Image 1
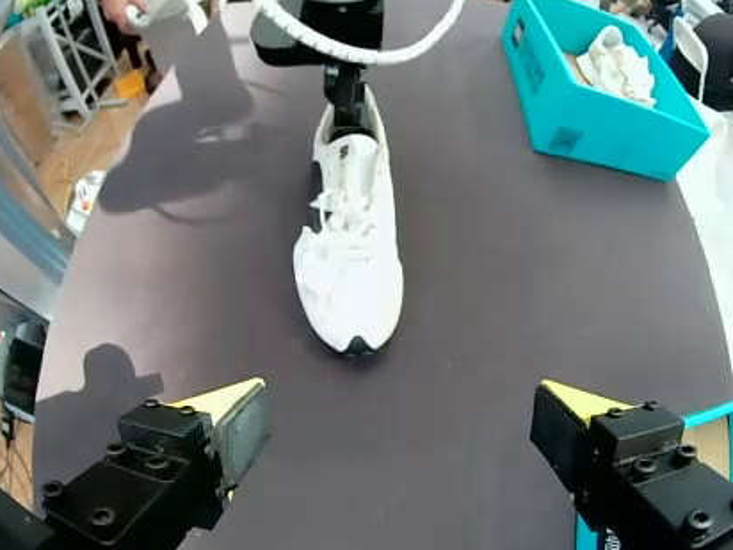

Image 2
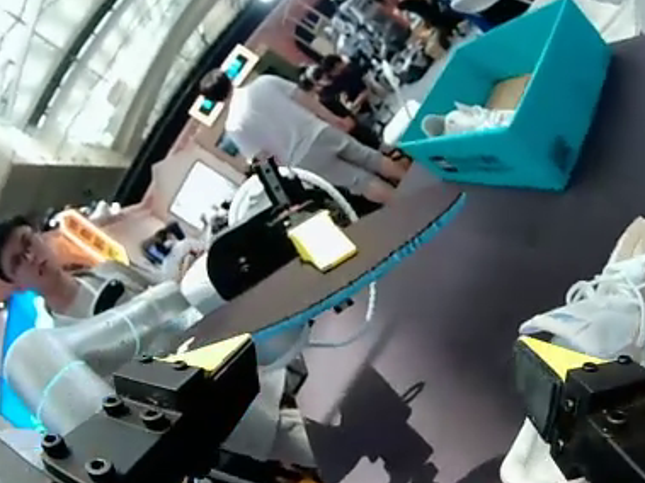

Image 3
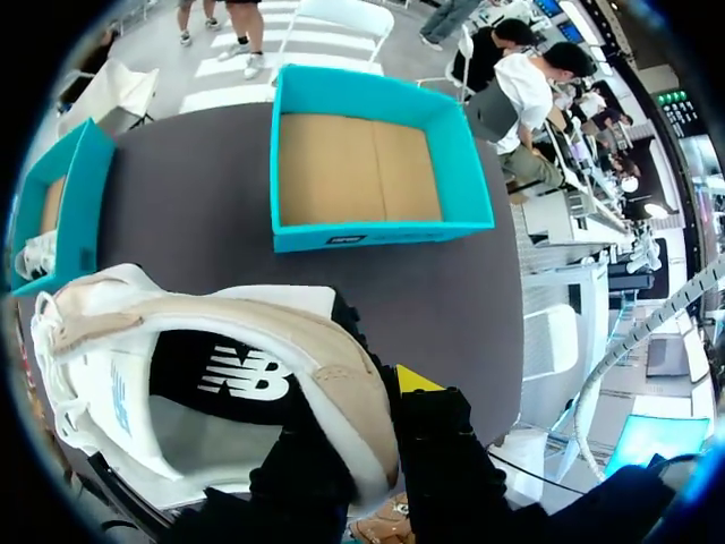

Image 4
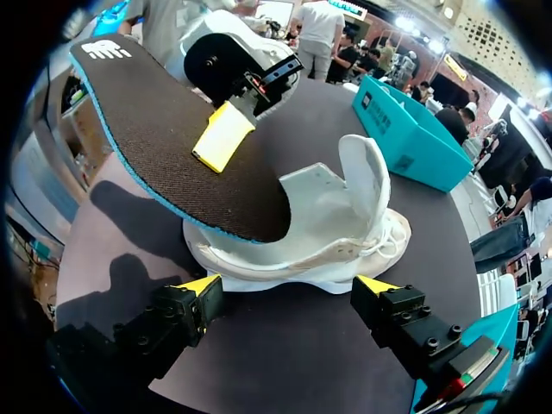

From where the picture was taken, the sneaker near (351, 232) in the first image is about 13.6in away.
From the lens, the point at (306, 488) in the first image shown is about 12.4in away.
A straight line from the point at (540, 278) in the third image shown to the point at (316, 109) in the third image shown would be 67.5in long.
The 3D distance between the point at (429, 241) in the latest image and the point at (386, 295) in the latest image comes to 13.3in.
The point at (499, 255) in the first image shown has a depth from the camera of 16.8in.
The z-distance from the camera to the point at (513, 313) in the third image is 24.9in.
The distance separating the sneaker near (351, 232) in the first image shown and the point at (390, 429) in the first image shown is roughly 7.6in.
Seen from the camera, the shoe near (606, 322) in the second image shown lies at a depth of 7.2in.
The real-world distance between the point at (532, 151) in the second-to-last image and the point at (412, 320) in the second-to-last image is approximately 52.7in.
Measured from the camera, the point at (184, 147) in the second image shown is 277.8in away.
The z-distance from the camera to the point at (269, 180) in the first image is 18.0in.
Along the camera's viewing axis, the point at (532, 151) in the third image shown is 41.8in out.
